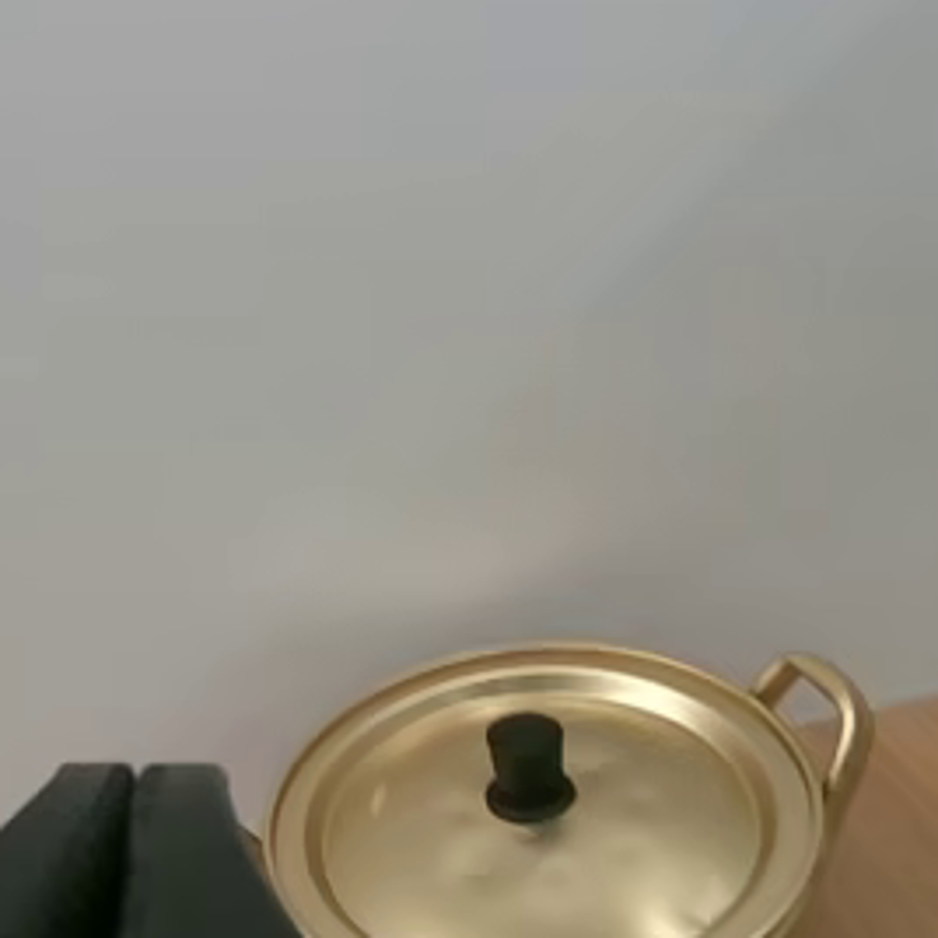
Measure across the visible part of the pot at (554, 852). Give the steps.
Actual span ≈ 16.4 cm
Edge pixels: (314, 742), (787, 936)
Span in the image = sqrt((787 - 314)^2 + (936 - 742)^2) = 511 px
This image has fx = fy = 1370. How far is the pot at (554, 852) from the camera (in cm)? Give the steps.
Distance = focal length * actual span / span in the image = 1370 * 16.4 / 511 = 44.0 cm
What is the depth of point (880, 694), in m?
0.55
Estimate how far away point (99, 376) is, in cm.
45.1
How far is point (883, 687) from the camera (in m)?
0.55
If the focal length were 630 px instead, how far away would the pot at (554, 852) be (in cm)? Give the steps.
Distance = focal length * actual span / span in the image = 630 * 16.4 / 511 = 20.2 cm
